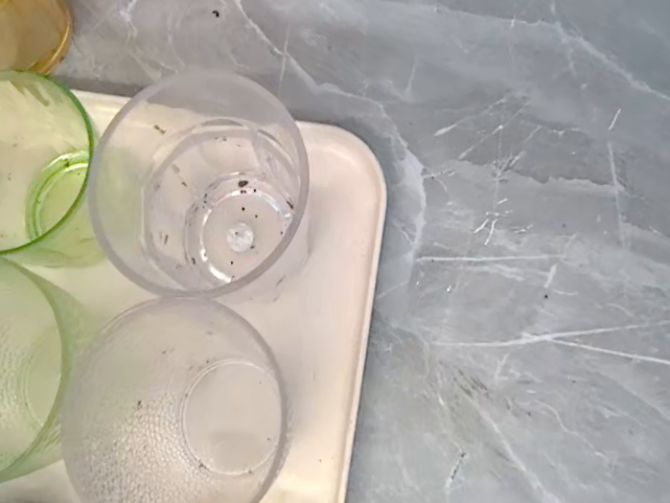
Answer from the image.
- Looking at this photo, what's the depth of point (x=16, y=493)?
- It's about 33.5cm away.
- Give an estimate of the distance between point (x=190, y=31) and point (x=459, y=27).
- It comes to 14.5cm.
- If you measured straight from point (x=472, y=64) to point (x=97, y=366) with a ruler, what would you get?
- My estimate is 23.4cm.
